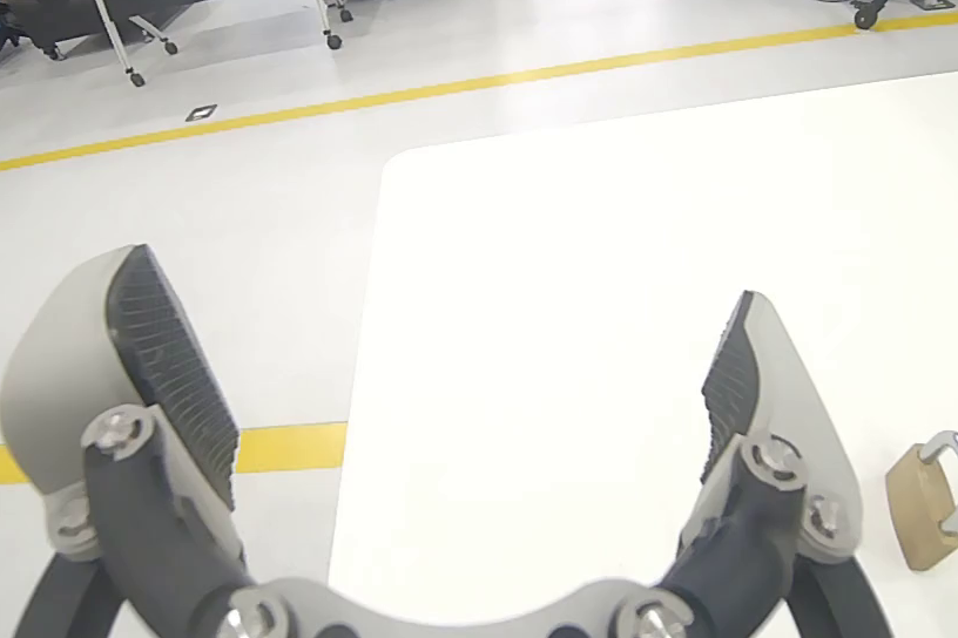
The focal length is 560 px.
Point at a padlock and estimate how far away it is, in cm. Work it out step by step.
Pixel: (925, 510)
Endpoints: (920, 443), (956, 549)
Span in pixels = √((956 - 920)² + (549 - 443)²) = 112 px
Real span ≈ 4.5 cm
Depth = focal length × real span / span in pixels = 560 × 4.5 / 112 = 22.5 cm
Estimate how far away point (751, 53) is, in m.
1.958
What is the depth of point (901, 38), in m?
1.845
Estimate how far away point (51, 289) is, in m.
1.692
